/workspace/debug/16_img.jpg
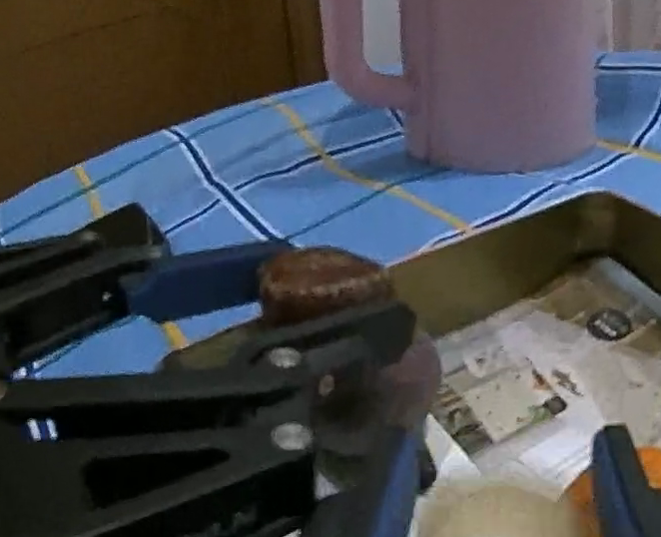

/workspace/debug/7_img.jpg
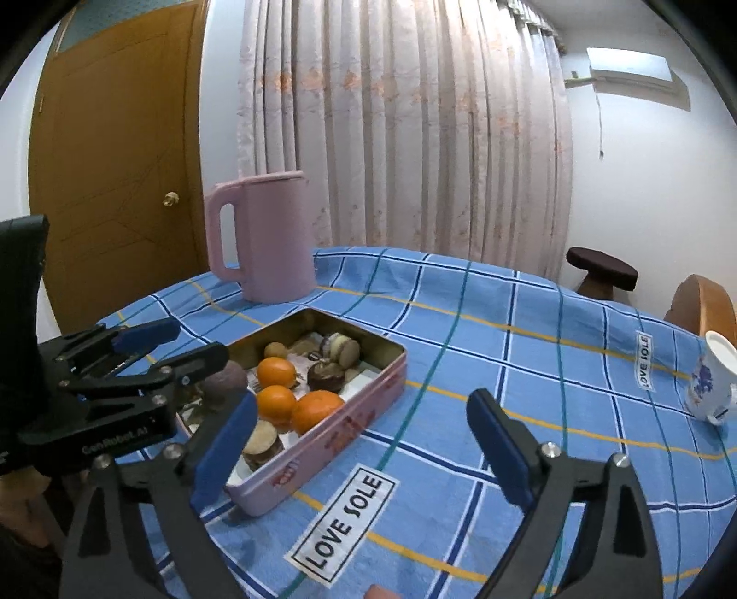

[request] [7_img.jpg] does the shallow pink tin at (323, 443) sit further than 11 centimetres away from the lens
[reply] Yes
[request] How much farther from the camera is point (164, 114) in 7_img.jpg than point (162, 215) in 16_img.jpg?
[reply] 25.8 centimetres
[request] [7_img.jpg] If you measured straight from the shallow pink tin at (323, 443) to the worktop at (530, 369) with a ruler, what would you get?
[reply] 25.1 centimetres
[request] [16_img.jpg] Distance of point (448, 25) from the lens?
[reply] 35.6 centimetres
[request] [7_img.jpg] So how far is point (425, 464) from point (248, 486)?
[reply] 13.2 centimetres
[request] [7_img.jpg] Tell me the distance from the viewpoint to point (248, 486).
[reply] 14.2 centimetres
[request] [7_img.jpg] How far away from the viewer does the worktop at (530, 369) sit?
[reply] 28.7 centimetres
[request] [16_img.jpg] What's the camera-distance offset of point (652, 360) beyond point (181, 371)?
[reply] 9.4 centimetres
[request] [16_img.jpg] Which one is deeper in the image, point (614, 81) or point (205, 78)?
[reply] Point (205, 78)
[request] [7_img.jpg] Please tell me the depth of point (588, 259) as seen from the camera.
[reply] 145.2 centimetres
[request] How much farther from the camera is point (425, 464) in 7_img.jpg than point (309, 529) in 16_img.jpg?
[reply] 10.6 centimetres
